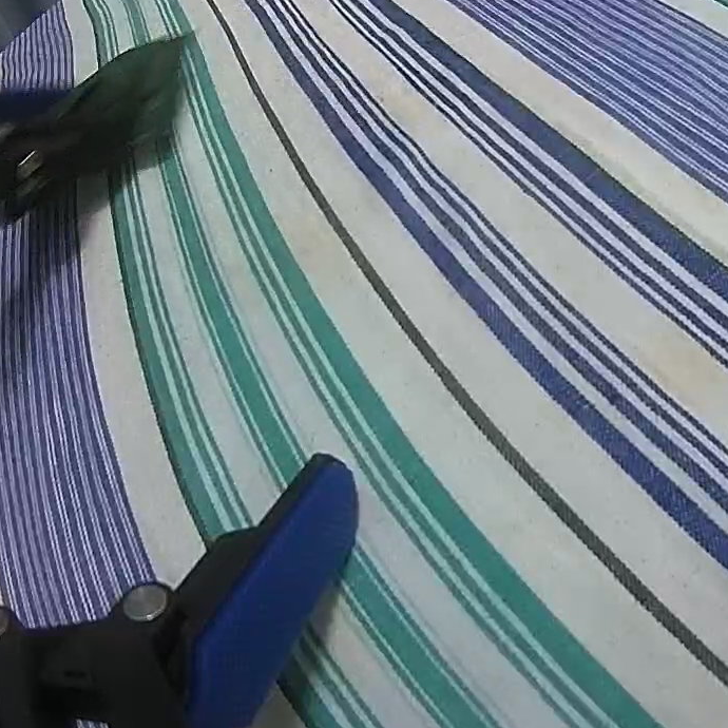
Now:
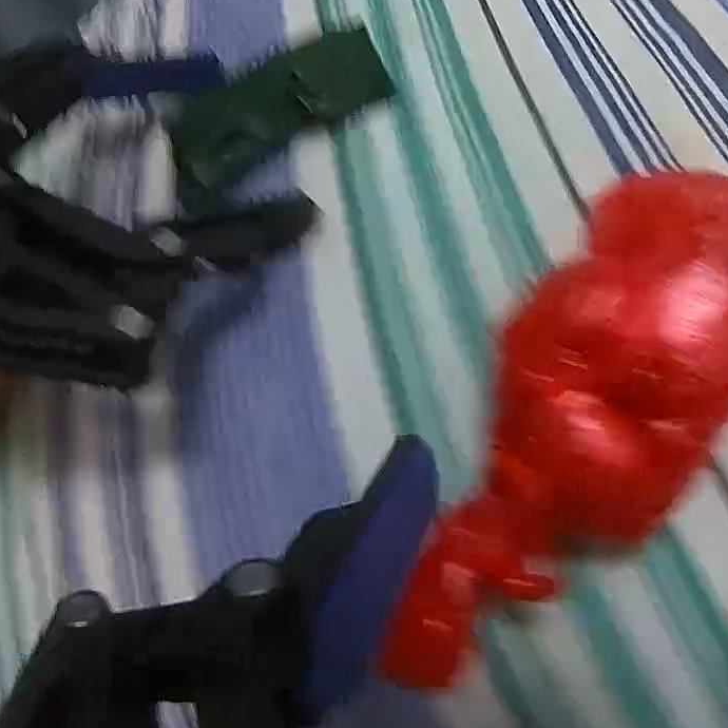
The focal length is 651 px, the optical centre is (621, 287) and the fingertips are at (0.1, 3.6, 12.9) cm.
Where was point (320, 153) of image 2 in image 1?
[99, 211]
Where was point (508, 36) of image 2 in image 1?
[254, 67]
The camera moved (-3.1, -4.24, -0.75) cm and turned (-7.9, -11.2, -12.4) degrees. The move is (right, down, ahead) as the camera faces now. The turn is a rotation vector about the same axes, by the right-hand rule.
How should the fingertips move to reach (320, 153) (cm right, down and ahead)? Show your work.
In image 1: (99, 211)
Lens distortion: too large to triangulate
Depth ≈ 19.4 cm
Right of the camera ≈ -9.9 cm
Down from the camera ≈ -4.4 cm
From the fingertips = (right, down, depth) - fingertips = (-9.9, -4.4, 19.4) - (0.1, 3.6, 12.9) = (-10.0, -8.0, 6.5) cm
If I closed now, would that point be between the fingertips? no
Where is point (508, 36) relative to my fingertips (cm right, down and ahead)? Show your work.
In image 1: (254, 67)
Lens distortion: too large to triangulate
Depth ≈ 21.1 cm
Right of the camera ≈ -3.9 cm
Down from the camera ≈ -8.7 cm
From the fingertips = (right, down, depth) - fingertips = (-3.9, -8.7, 21.1) - (0.1, 3.6, 12.9) = (-4.0, -12.3, 8.2) cm
If I closed now, would that point be between the fingertips? no
